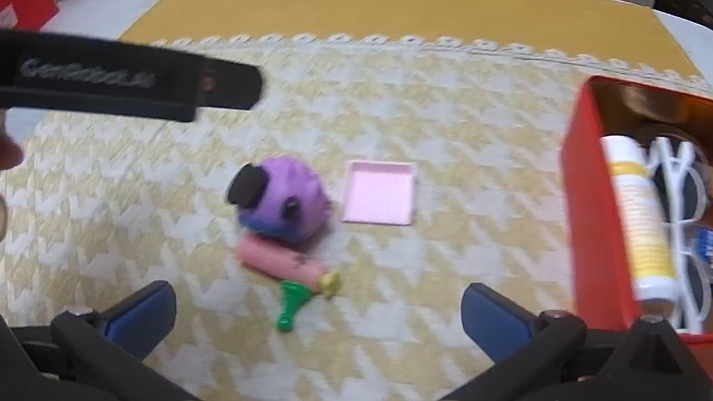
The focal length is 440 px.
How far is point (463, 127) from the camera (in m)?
0.312
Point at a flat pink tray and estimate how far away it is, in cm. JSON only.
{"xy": [381, 193], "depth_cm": 27.4}
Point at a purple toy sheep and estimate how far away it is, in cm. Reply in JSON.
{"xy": [279, 197], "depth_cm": 22.7}
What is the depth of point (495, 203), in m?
0.263
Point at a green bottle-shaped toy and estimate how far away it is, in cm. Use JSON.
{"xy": [297, 301], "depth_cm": 22.7}
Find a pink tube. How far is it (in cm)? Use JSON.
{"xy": [279, 262], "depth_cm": 23.5}
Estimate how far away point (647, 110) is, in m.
0.244
